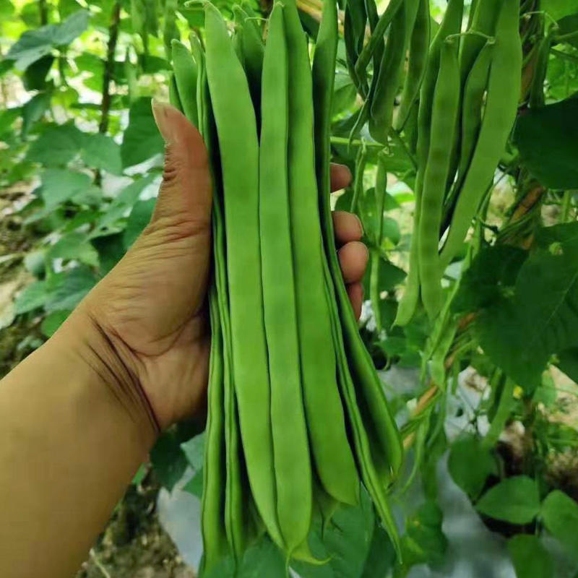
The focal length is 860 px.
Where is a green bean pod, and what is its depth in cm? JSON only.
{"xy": [280, 298], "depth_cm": 36.1}
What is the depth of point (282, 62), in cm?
36.3
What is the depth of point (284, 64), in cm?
36.3
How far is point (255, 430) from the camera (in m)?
0.357
